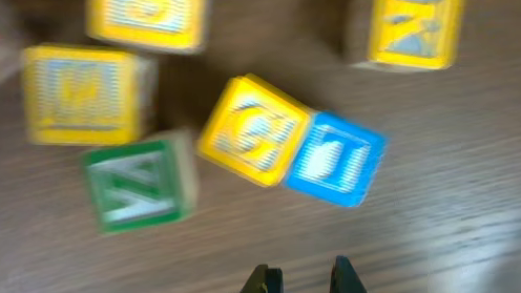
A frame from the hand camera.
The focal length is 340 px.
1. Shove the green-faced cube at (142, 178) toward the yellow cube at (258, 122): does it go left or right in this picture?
right
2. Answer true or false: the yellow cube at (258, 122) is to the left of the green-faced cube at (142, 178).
false
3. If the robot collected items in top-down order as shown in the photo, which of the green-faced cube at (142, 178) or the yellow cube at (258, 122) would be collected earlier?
the yellow cube
